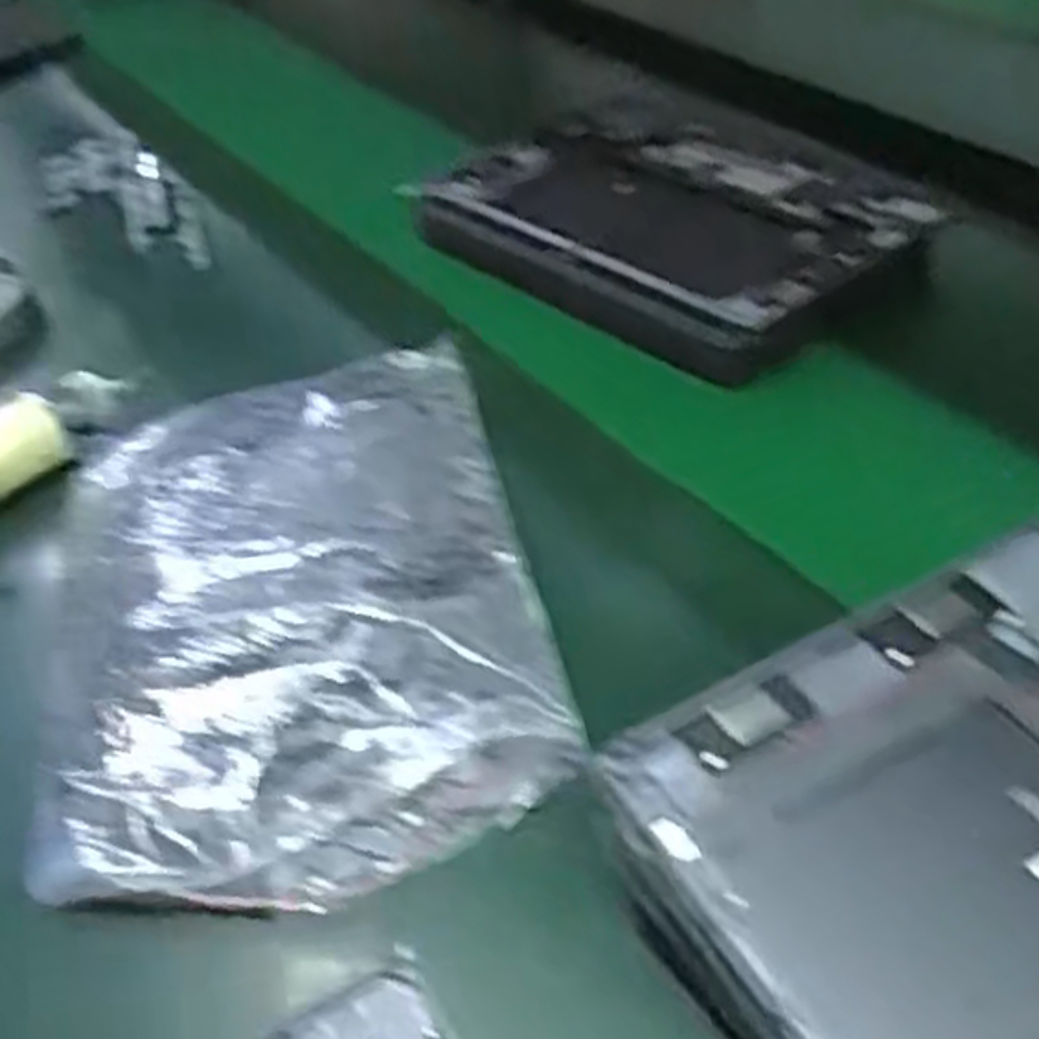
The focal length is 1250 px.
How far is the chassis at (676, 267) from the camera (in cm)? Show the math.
Edge pixels: (427, 182), (865, 296)
Real size ~ 24.2 cm
Apparent size = sqrt((865 - 427)**2 + (296 - 182)**2) = 453 px
Distance = focal length * real size / apparent size = 1250 * 24.2 / 453 = 66.8 cm
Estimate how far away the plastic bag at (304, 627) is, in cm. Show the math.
Edge pixels: (311, 374), (311, 914)
Real size ~ 20.4 cm
Apparent size = 914 - 374 = 540 px
Distance = focal length * real size / apparent size = 1250 * 20.4 / 540 = 47.2 cm
